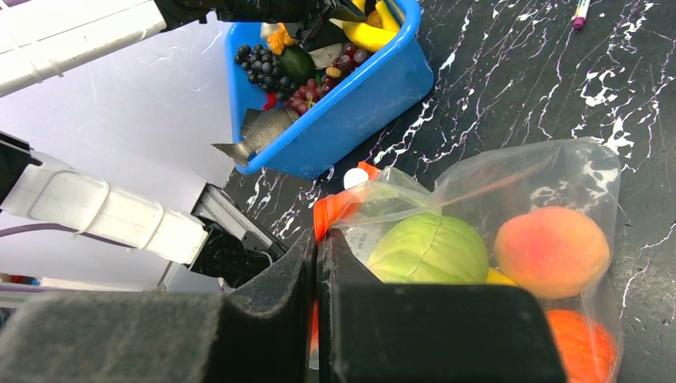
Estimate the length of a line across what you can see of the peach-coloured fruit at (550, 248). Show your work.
True span ≈ 7.9 cm
Opposite edges: (537, 209), (567, 296)
Span in the image = √((567 - 537)² + (296 - 209)²) = 92 px
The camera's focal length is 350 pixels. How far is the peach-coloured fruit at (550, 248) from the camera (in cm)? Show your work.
Distance = focal length · true span / span in the image = 350 · 7.9 / 92 = 30.1 cm
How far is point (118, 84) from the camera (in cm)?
60.4
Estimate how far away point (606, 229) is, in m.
0.297
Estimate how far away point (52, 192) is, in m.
0.334
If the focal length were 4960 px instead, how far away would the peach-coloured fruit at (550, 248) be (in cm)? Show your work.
Distance = focal length · true span / span in the image = 4960 · 7.9 / 92 = 425.9 cm
